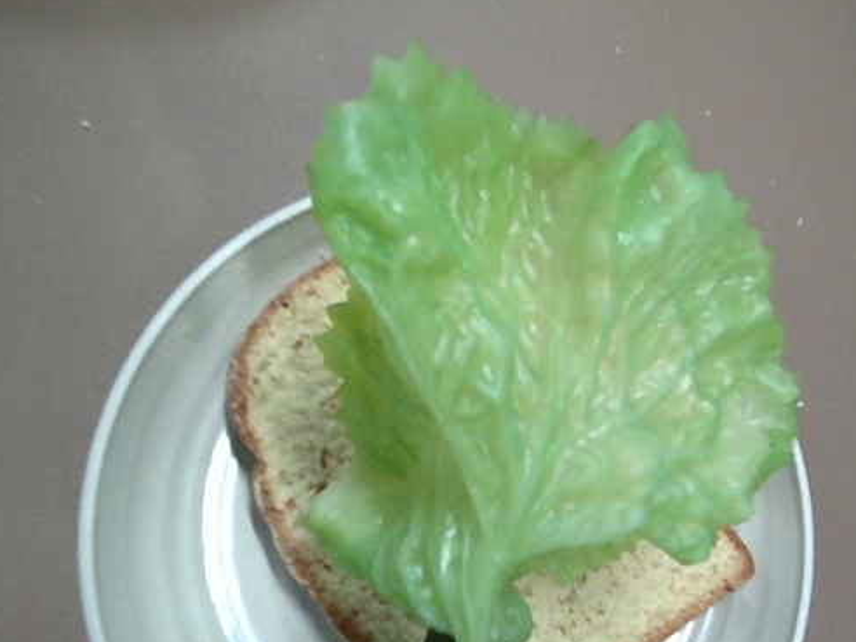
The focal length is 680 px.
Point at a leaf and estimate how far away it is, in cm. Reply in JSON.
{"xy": [545, 383], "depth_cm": 12.7}
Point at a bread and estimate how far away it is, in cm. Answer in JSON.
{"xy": [282, 435], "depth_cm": 17.4}
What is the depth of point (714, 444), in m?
0.14
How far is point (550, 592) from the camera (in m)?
0.18
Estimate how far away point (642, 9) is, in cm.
27.8
